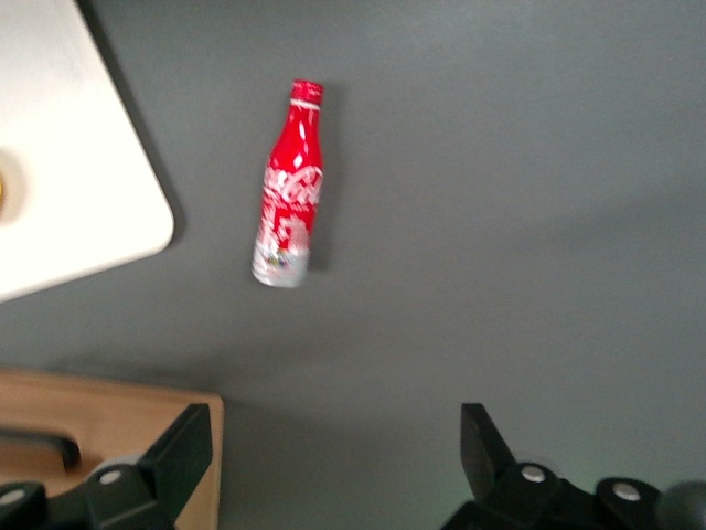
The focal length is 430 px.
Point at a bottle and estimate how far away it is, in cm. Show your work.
Pixel: (295, 165)
Edge pixels: (277, 286), (307, 81)
Size in pixels = √((307 - 277)² + (286 - 81)²) = 207 px
Physical size ≈ 18.5 cm
Distance = focal length × physical size / size in pixels = 430 × 18.5 / 207 = 38.4 cm
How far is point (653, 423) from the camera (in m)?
0.530
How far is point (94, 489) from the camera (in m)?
0.092
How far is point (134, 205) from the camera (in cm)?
42.5
